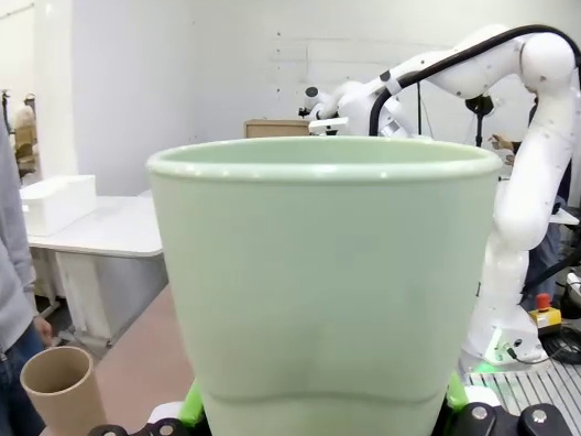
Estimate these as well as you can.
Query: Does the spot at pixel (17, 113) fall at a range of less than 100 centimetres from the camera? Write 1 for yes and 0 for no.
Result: 0
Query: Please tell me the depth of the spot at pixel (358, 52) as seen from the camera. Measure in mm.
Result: Approximately 3231 millimetres.
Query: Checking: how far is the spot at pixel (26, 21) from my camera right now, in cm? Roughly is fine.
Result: Approximately 309 centimetres.
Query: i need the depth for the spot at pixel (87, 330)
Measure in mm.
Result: Approximately 2171 millimetres.
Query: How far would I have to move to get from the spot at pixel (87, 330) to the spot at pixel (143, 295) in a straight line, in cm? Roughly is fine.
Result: Approximately 47 centimetres.
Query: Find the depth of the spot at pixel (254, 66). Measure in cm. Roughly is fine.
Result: Approximately 334 centimetres.
